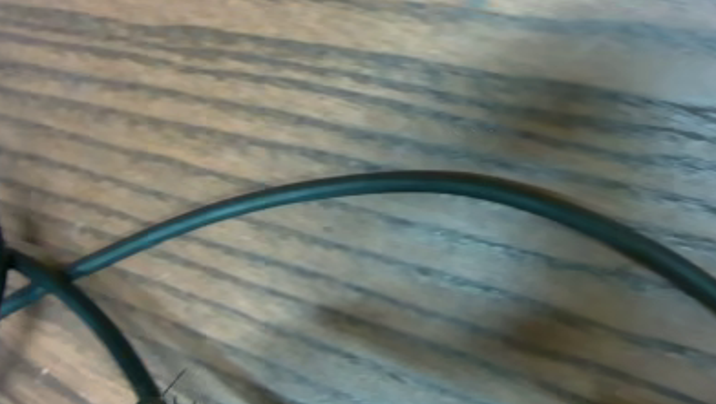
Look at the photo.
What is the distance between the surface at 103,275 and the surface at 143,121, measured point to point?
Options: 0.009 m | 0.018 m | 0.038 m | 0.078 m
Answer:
0.038 m
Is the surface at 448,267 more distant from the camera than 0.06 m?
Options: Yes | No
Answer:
Yes
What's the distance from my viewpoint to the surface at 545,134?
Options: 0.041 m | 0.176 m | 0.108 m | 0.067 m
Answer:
0.108 m
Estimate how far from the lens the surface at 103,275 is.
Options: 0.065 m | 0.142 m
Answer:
0.142 m
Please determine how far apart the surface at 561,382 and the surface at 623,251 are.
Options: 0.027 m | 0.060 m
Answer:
0.027 m
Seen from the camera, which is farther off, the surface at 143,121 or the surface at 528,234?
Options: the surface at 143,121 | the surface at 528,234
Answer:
the surface at 143,121
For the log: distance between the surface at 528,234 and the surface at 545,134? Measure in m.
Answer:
0.019 m.
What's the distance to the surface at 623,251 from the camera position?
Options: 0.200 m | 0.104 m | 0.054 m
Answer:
0.104 m
